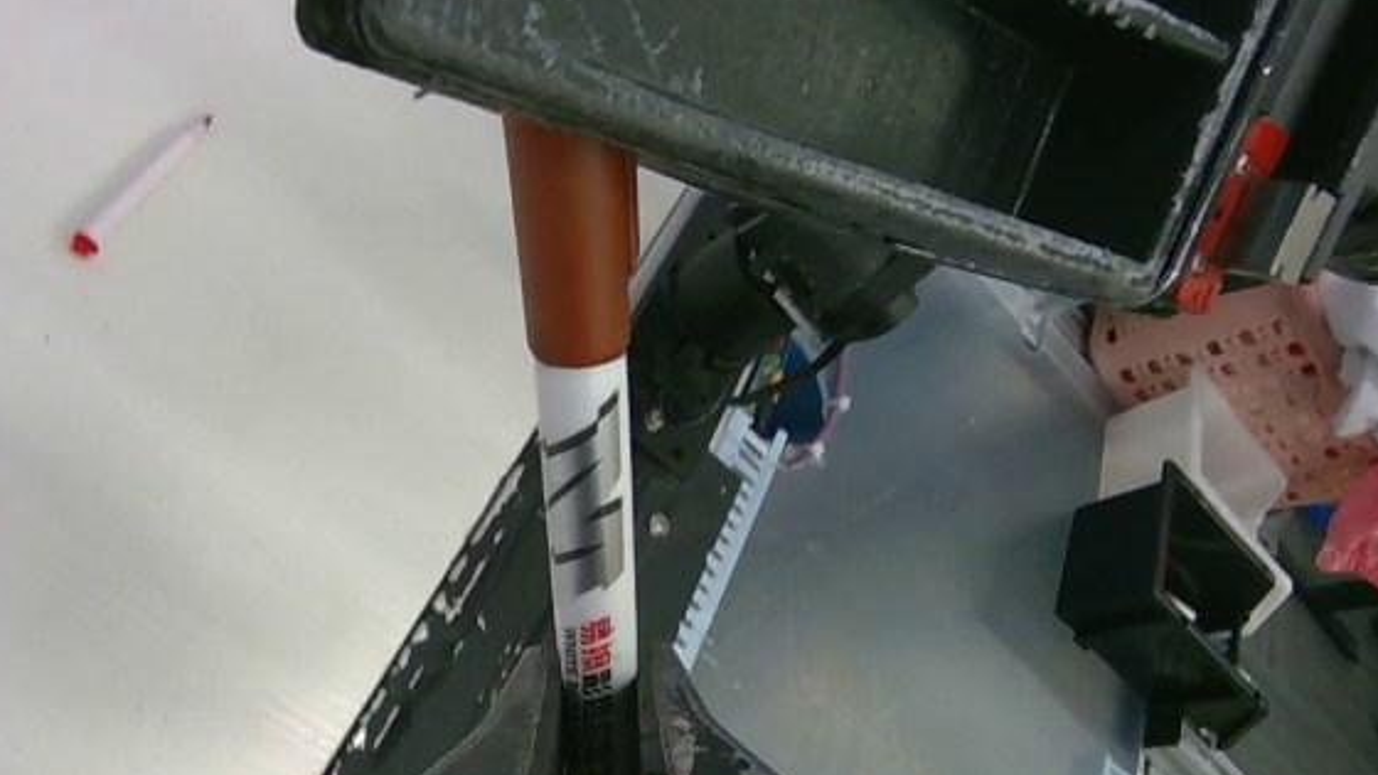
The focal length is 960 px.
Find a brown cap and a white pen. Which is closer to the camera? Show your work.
Brown cap: pixel (577, 185), depth ≈ 8.4 cm
White pen: pixel (139, 188), depth ≈ 37.1 cm
Comparison: 8.4 < 37.1
Closer to the camera: brown cap
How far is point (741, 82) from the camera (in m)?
0.078
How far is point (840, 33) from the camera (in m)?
0.081
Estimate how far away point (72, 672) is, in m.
0.320
